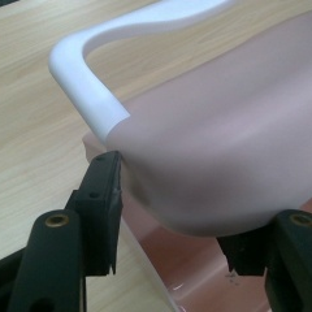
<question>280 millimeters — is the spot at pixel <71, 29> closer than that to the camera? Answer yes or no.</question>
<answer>no</answer>
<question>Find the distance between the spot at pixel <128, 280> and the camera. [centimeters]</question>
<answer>31 centimeters</answer>
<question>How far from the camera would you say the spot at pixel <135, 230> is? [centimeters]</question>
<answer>32 centimeters</answer>
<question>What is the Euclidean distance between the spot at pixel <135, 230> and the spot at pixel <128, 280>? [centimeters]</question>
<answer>5 centimeters</answer>
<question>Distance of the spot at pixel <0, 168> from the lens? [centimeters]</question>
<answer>31 centimeters</answer>
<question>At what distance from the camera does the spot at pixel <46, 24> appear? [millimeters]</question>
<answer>382 millimeters</answer>
